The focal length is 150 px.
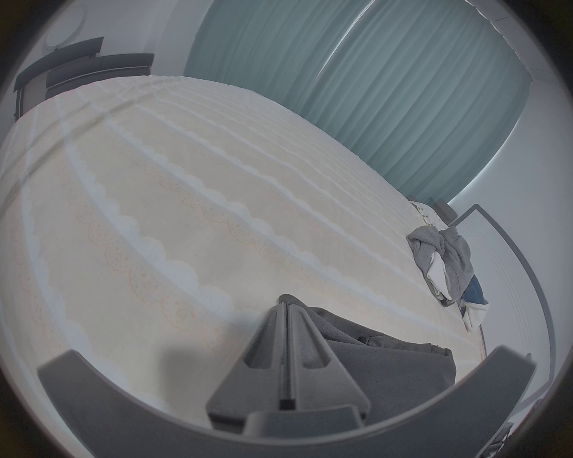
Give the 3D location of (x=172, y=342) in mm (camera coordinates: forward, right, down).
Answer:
(62, -64, 63)

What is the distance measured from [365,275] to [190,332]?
0.619ft

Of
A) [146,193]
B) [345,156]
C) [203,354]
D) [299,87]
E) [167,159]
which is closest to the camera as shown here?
[203,354]

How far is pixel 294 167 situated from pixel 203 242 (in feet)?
0.716

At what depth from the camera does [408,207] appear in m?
0.770

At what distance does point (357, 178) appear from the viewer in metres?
0.483

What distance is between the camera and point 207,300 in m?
0.087

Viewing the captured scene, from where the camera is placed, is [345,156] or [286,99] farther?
[286,99]

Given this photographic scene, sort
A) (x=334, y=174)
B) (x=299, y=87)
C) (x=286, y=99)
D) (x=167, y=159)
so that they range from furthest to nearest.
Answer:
(x=286, y=99) > (x=299, y=87) > (x=334, y=174) > (x=167, y=159)

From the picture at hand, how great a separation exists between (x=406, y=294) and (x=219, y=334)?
267 mm

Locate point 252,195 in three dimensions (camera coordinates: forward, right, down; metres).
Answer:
(0.168, -0.038, -0.038)

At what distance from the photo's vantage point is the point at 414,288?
0.225 meters

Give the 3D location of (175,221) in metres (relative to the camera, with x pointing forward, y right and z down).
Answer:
(0.106, -0.088, -0.006)

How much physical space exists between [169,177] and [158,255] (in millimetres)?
85

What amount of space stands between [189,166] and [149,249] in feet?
0.349

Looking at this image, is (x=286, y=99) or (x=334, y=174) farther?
(x=286, y=99)

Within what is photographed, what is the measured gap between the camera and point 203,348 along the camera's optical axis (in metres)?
0.068

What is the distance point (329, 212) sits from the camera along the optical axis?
0.747 ft

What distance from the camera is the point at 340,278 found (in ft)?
0.505

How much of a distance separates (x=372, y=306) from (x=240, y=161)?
0.250 meters

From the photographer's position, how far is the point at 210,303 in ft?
0.284

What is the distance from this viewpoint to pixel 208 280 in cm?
9.5

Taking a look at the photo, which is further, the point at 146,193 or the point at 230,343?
the point at 146,193
